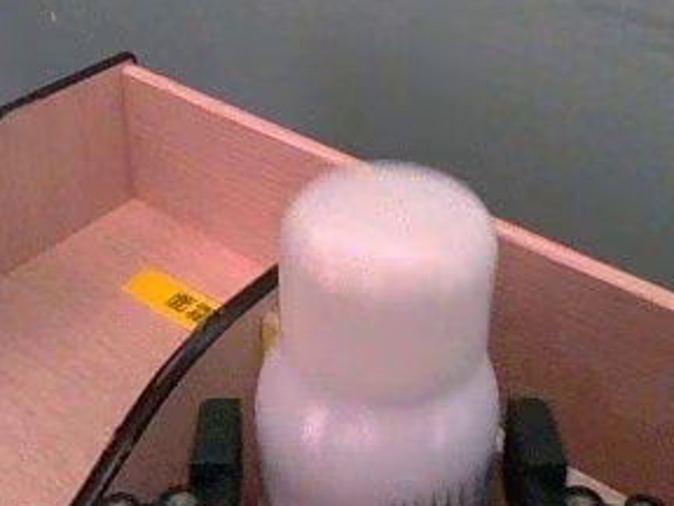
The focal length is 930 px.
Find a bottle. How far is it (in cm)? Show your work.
Pixel: (380, 354)
Edge pixels: (255, 397), (496, 393)
Apparent span = sqrt((496 - 255)^2 + (397 - 393)^2) = 241 px
Physical span ≈ 3.9 cm
Distance = focal length * physical span / apparent span = 930 * 3.9 / 241 = 15.0 cm
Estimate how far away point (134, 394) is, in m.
0.258
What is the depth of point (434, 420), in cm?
14.4
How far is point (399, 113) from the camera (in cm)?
36.8
